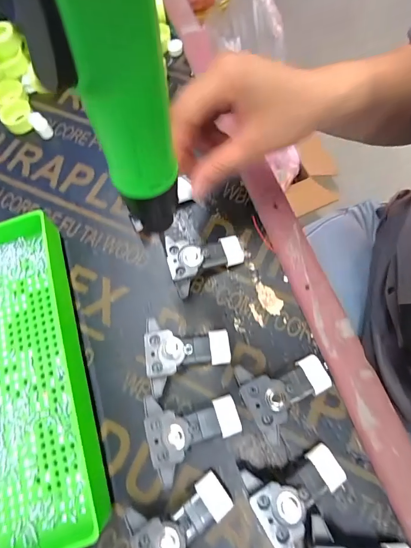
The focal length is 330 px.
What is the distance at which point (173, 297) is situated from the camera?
0.962 feet

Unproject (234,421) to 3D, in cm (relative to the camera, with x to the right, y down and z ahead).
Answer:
(2.2, 10.9, 25.1)

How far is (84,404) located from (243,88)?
25.5 centimetres

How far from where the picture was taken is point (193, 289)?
0.295 metres

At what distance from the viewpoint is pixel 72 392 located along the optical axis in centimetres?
26.2

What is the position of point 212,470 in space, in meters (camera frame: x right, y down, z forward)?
(0.005, 0.143, 0.249)

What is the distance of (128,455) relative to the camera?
0.257 meters

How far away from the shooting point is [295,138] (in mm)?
227

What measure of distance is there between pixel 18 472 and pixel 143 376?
0.355ft

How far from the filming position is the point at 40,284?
0.293 meters

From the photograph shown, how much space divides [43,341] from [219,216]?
0.188m

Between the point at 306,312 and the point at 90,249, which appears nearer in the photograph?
the point at 306,312

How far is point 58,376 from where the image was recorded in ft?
0.875

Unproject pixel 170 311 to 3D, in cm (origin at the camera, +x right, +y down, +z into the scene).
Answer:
(-3.1, 3.2, 29.0)

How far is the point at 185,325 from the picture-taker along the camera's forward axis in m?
0.286

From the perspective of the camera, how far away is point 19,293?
29.0 centimetres

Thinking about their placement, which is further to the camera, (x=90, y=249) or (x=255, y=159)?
(x=90, y=249)

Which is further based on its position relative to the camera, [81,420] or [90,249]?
[90,249]

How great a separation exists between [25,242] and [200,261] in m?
0.166

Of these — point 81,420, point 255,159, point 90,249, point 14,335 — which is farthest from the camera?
point 90,249

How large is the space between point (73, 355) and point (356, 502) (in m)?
0.235

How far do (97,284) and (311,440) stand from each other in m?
0.217

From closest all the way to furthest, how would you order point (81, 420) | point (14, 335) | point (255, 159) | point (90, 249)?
point (255, 159)
point (81, 420)
point (14, 335)
point (90, 249)
